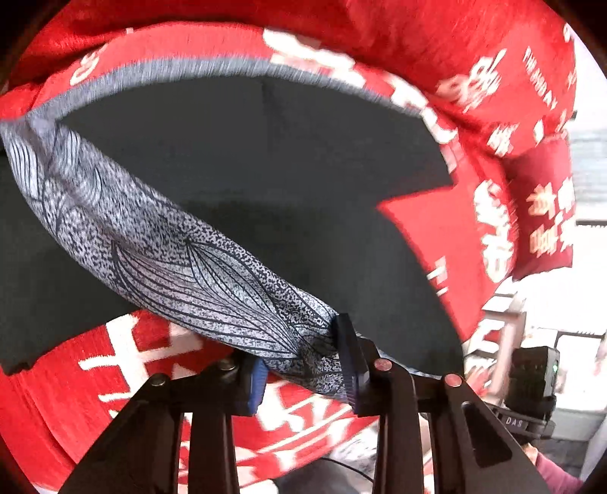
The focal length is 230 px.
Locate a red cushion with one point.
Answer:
(550, 205)

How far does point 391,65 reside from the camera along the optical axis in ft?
0.795

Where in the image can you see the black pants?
(266,160)

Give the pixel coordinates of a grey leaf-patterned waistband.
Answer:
(182, 262)

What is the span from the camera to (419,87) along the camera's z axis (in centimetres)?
30.2
